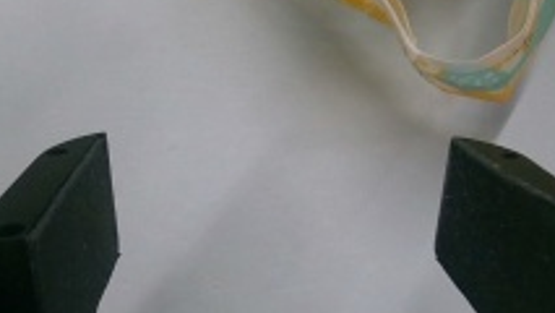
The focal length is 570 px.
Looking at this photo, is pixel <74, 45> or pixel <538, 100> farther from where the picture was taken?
pixel <538, 100>

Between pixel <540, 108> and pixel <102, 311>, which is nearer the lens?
pixel <102, 311>

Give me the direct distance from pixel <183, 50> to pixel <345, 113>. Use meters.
0.056m

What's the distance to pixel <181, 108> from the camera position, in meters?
0.174m

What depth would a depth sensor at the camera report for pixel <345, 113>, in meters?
0.186m

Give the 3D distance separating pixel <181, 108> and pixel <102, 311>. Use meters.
0.067m

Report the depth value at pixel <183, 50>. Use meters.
0.186m

